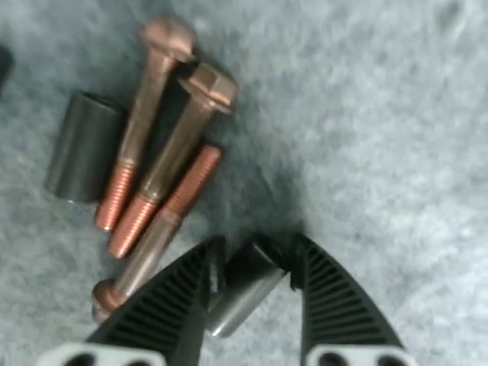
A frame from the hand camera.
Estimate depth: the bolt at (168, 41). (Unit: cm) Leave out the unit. 9.8
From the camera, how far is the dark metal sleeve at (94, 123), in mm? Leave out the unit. 105
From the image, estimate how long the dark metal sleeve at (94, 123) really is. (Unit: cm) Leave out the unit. 3.4
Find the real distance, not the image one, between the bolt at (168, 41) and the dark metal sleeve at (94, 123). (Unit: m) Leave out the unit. 0.034
